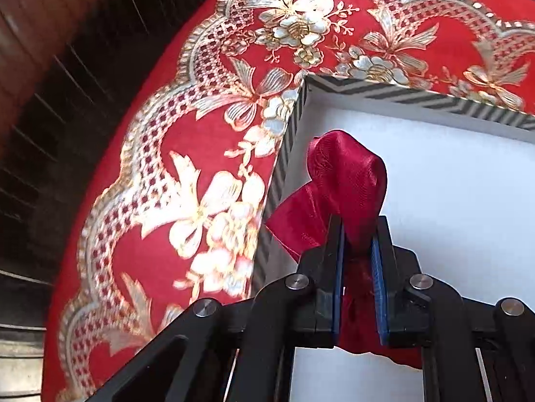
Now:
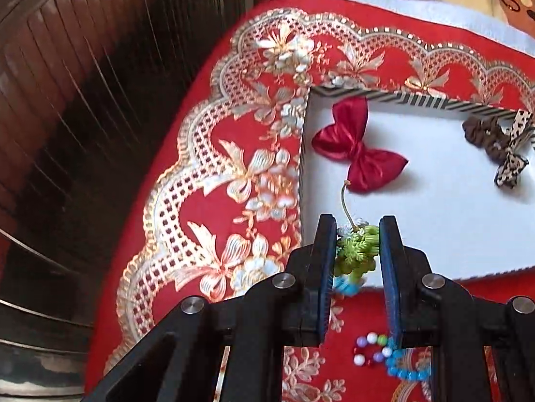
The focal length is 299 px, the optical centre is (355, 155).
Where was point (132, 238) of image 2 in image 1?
[68, 276]
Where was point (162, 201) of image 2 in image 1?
[96, 234]
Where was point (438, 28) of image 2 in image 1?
[515, 0]
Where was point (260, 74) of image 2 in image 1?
[248, 47]
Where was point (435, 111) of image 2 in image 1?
[508, 129]
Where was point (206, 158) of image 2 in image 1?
[150, 178]
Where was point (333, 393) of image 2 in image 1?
out of view
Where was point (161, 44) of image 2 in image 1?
[143, 5]
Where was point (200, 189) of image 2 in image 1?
[137, 227]
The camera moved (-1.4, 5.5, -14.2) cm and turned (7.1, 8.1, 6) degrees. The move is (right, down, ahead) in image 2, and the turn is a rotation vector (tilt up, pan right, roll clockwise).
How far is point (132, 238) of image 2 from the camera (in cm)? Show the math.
In image 1: (68, 276)
Lens distortion: too large to triangulate
Depth ≈ 23.6 cm
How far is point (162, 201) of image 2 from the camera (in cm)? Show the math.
In image 1: (96, 234)
Lens distortion: too large to triangulate
Depth ≈ 26.6 cm
